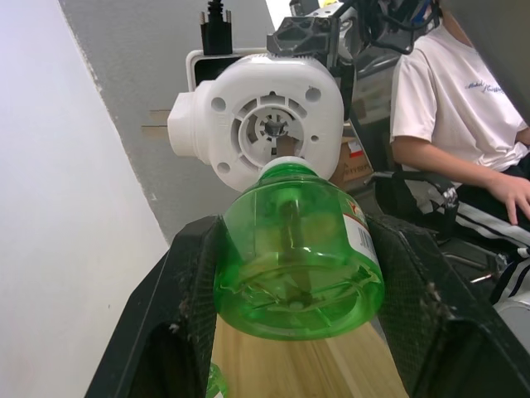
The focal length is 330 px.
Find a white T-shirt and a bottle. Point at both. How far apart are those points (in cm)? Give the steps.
White T-shirt: pixel (450, 103), depth ≈ 91.8 cm
Bottle: pixel (299, 273), depth ≈ 7.7 cm
Difference in the image plane ≈ 58.2 cm
Depth difference = 91.8 − 7.7 = 84.1 cm
Distance = √(difference in the image plane² + depth difference²) = √(58.2² + 84.1²) = 102.3 cm
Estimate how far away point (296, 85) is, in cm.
12.7
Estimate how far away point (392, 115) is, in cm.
95.3
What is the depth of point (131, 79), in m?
0.652
